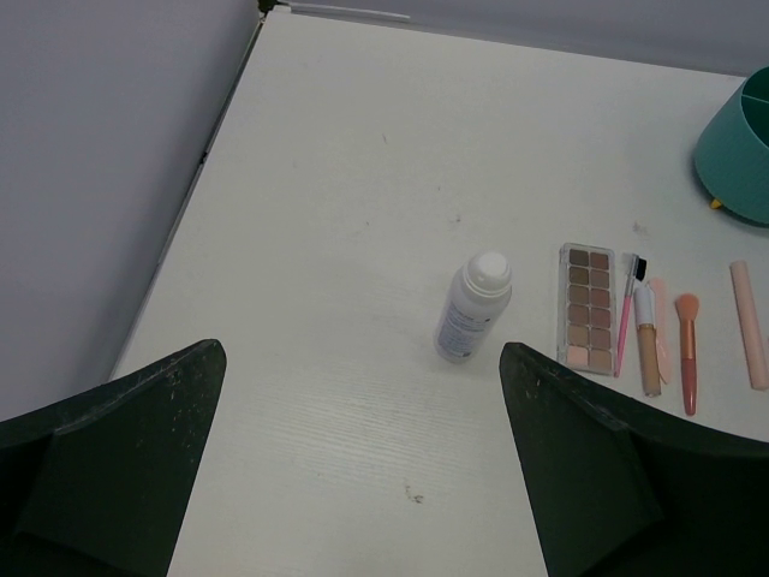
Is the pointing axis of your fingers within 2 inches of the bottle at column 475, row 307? no
